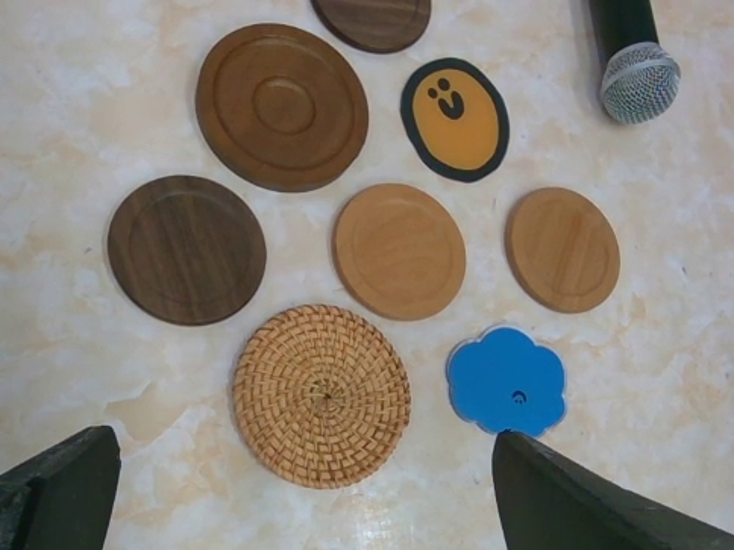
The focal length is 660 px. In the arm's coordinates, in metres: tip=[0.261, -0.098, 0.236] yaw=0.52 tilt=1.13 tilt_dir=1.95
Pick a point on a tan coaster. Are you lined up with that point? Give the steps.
Tan coaster: at (319, 387)
Spot straight below the gripper: (188, 492)
Gap right in the image ≈ 0.073 m
Gap up in the image ≈ 0.061 m
Image right, in the arm's axes = (cos(yaw), sin(yaw)) = (cos(0.52), sin(0.52)) = (0.868, 0.497)
Image up, in the arm's axes = (-sin(yaw), cos(yaw)) = (-0.497, 0.868)
Move = gap right × image right + gap up × image up = 0.073 × (0.868, 0.497) + 0.061 × (-0.497, 0.868) = (0.033, 0.089) m
Goal = tip + move = (0.261, -0.098) + (0.033, 0.089) = (0.294, -0.009) m
Distance to move = √(0.033² + 0.089²) = 0.095 m
Lined up (within 0.02 m)? 0.095 ≥ 0.02, so no
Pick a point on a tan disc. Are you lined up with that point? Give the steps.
Tan disc: at (399, 241)
Spot straight below the gripper: (188, 492)
Gap right in the image ≈ 0.124 m
Gap up in the image ≈ 0.157 m
Image right, in the arm's axes = (cos(yaw), sin(yaw)) = (cos(0.52), sin(0.52)) = (0.868, 0.497)
Image up, in the arm's axes = (-sin(yaw), cos(yaw)) = (-0.497, 0.868)
Move = gap right × image right + gap up × image up = 0.124 × (0.868, 0.497) + 0.157 × (-0.497, 0.868) = (0.030, 0.198) m
Goal = tip + move = (0.261, -0.098) + (0.030, 0.198) = (0.291, 0.100) m
Distance to move = √(0.030² + 0.198²) = 0.200 m
Lined up (within 0.02 m)? 0.200 ≥ 0.02, so no
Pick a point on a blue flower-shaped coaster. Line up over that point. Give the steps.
Blue flower-shaped coaster: at (505, 375)
Spot straight below the gripper: (188, 492)
Gap right in the image ≈ 0.200 m
Gap up in the image ≈ 0.077 m
Image right, in the arm's axes = (cos(yaw), sin(yaw)) = (cos(0.52), sin(0.52)) = (0.868, 0.497)
Image up, in the arm's axes = (-sin(yaw), cos(yaw)) = (-0.497, 0.868)
Move = gap right × image right + gap up × image up = 0.200 × (0.868, 0.497) + 0.077 × (-0.497, 0.868) = (0.135, 0.166) m
Goal = tip + move = (0.261, -0.098) + (0.135, 0.166) = (0.396, 0.068) m
Distance to move = √(0.135² + 0.166²) = 0.214 m
Lined up to begin with (within 0.02 m)? 0.214 ≥ 0.02, so no
